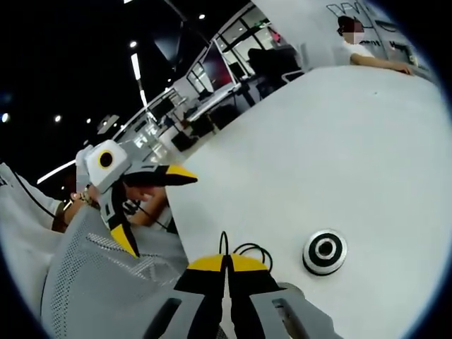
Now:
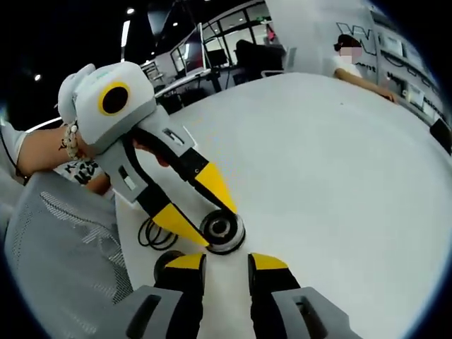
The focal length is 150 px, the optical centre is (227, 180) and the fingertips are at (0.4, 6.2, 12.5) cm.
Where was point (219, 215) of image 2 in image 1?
[325, 236]
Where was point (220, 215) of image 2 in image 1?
[325, 237]
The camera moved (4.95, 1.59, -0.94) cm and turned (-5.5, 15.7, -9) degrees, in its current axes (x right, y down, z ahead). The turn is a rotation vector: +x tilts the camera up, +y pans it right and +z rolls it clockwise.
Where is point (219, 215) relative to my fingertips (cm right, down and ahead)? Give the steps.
In image 1: (325, 236)
Lens distortion: too large to triangulate
Depth ~ 13.7 cm
Right of the camera = (x - centre x) * depth / focal length = (219 - 227) * 13.7 / 150 = -0.7 cm
Down from the camera = (y - centre y) * depth / focal length = (215 - 180) * 13.7 / 150 = 3.2 cm
From the fingertips = (right, down, depth) - fingertips = (-0.7, 3.2, 13.7) - (0.4, 6.2, 12.5) = (-1.1, -3.0, 1.2) cm
Between the fingers? no
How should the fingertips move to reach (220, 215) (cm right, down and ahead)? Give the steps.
In image 1: (325, 237)
Lens distortion: too large to triangulate
Depth ~ 13.6 cm
Right of the camera = (x - centre x) * depth / focal length = (220 - 227) * 13.6 / 150 = -0.6 cm
Down from the camera = (y - centre y) * depth / focal length = (215 - 180) * 13.6 / 150 = 3.2 cm
From the fingertips = (right, down, depth) - fingertips = (-0.6, 3.2, 13.6) - (0.4, 6.2, 12.5) = (-1.0, -3.0, 1.1) cm
Between the fingers? no
